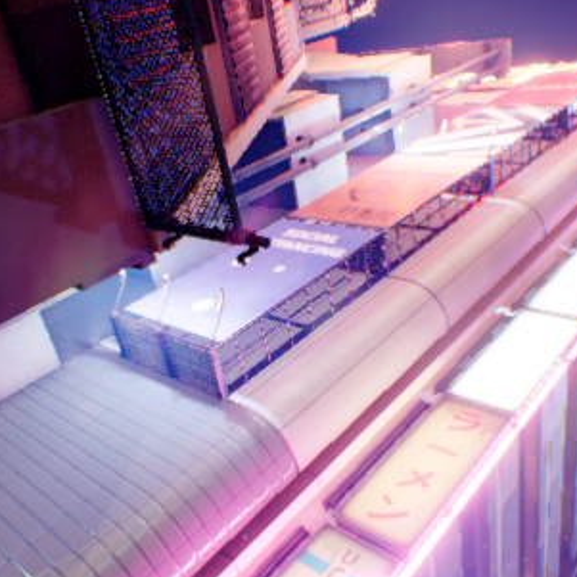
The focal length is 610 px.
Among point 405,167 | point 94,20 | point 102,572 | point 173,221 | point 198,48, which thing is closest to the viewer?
point 198,48

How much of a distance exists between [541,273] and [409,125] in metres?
6.36

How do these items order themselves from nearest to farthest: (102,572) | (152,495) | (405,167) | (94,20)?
(94,20) < (102,572) < (152,495) < (405,167)

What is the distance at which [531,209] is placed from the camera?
14582 millimetres

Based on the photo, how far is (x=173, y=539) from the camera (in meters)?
7.53

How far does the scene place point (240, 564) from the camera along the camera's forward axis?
25.8 ft

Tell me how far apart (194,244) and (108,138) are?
8.32m

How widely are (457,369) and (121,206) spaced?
28.7 ft

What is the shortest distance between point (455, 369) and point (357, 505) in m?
4.02

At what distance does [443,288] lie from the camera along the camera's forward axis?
11942 millimetres

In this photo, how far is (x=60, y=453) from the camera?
894 centimetres

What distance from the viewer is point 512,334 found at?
12.7 m

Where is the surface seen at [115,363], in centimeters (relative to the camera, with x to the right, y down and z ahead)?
(-316, 139, 1106)

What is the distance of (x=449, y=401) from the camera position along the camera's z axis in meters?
11.2

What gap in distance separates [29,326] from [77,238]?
661 cm

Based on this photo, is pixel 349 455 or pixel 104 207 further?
pixel 349 455

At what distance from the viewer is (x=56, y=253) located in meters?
4.81

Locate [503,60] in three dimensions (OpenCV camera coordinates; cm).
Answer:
(719, -762, 2131)

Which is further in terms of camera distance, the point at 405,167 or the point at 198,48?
the point at 405,167

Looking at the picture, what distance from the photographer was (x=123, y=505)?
7.73m

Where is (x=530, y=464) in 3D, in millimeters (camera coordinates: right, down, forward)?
(7080, 5222, 18041)

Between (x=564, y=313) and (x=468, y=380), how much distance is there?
3078 millimetres

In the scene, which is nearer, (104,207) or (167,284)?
(104,207)
